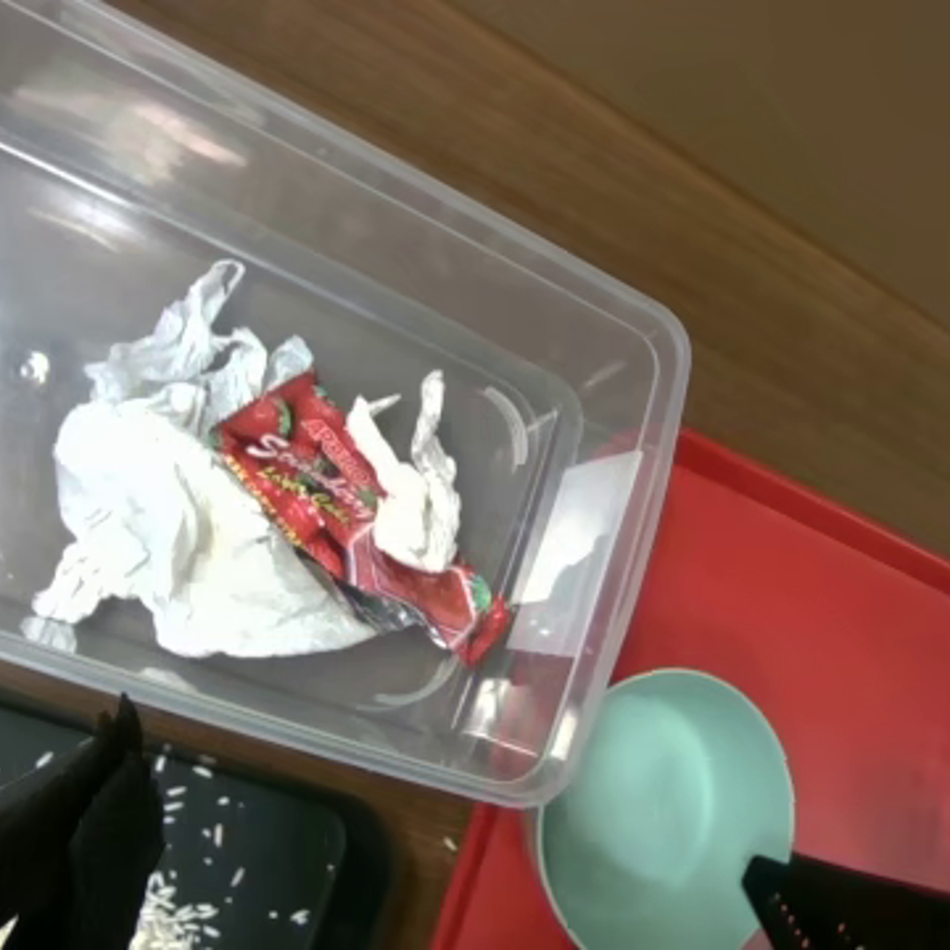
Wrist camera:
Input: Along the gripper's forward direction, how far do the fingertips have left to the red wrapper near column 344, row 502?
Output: 22.5 cm.
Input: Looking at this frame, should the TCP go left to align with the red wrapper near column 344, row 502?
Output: Yes.
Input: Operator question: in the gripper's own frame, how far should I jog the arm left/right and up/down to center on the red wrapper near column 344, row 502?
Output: Left by 8.7 cm, then down by 8.4 cm.
